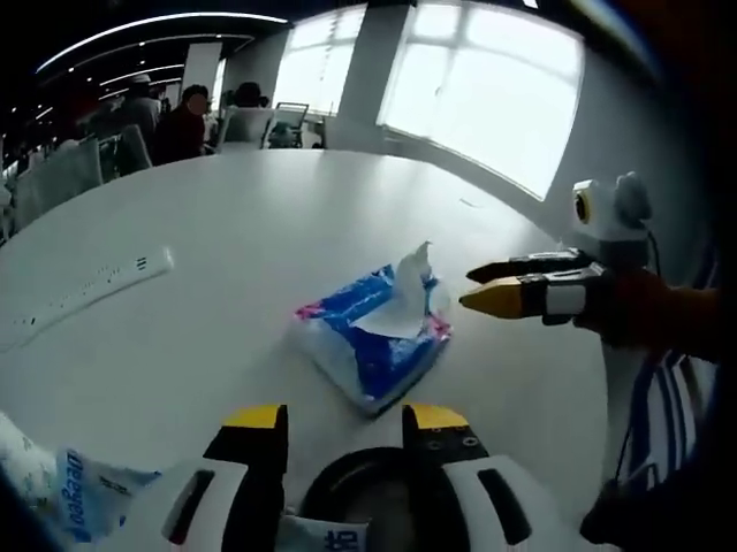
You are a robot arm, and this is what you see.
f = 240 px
[request] Pixel [237, 299] or pixel [530, 136]: which one is farther away from the camera? Use a full sentence.
[reply] Out of pixel [237, 299] and pixel [530, 136], the one further from the camera is pixel [530, 136].
[request] Say the depth of pixel [202, 332]. Use a full sentence.
[reply] From the look of it, pixel [202, 332] is 0.18 m from the camera.
[request] camera to pixel [304, 153] distance pls
Tell me briefly.
[reply] Pixel [304, 153] appears at a camera distance of 0.69 m.
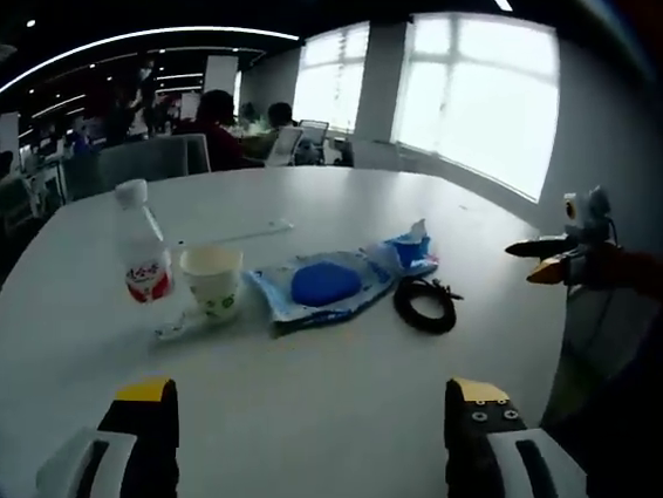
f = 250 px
[request] Pixel [127, 331] or pixel [356, 74]: which one is farther away from the camera? Use a full sentence.
[reply] Out of pixel [127, 331] and pixel [356, 74], the one further from the camera is pixel [356, 74].
[request] Say the depth of pixel [252, 291]. Use a full sentence.
[reply] From the look of it, pixel [252, 291] is 0.34 m from the camera.
[request] camera to pixel [531, 259] distance pls
Tell me briefly.
[reply] Pixel [531, 259] appears at a camera distance of 0.56 m.
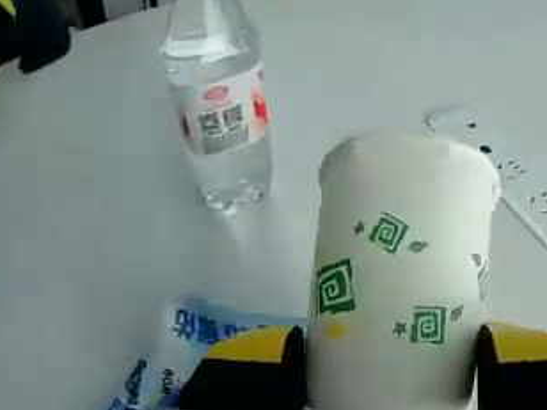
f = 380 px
[request] Pixel [462, 89] or pixel [84, 355]: which one is farther away from the camera? Use a full sentence.
[reply] Out of pixel [462, 89] and pixel [84, 355], the one further from the camera is pixel [462, 89].
[request] Say the depth of pixel [317, 331]. Use a full sentence.
[reply] From the look of it, pixel [317, 331] is 0.11 m from the camera.
[request] camera to pixel [523, 247] distance pls
Tell me briefly.
[reply] Pixel [523, 247] appears at a camera distance of 0.24 m.
